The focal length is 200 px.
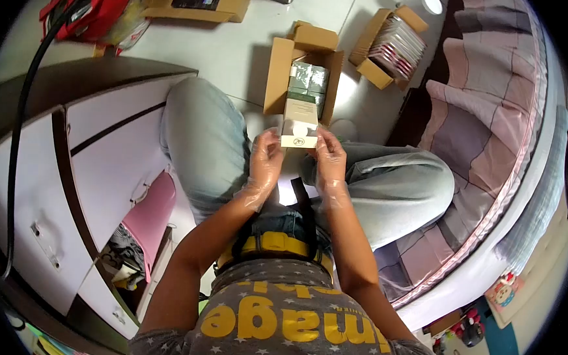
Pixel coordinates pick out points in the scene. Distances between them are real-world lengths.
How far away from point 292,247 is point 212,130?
0.278m

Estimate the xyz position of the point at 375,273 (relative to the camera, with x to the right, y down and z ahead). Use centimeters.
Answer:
(17.9, 18.7, 32.9)

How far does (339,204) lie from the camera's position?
14.01 inches

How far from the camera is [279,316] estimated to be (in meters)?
0.174

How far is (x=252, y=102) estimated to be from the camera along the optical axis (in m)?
0.610

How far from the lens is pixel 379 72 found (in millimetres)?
448

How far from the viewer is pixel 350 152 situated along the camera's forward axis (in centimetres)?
50.0

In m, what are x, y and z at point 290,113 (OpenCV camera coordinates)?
(0.014, -0.132, 0.398)

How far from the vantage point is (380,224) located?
368mm

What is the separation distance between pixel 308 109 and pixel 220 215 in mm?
289

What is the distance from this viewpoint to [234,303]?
185 mm

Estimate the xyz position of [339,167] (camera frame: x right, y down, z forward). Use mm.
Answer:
(107, -19, 373)

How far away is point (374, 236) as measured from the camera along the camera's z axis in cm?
38.0

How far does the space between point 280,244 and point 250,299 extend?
0.596 feet

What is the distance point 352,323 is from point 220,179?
0.345 m

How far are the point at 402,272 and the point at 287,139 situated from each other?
0.406m

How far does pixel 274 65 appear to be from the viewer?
1.391ft
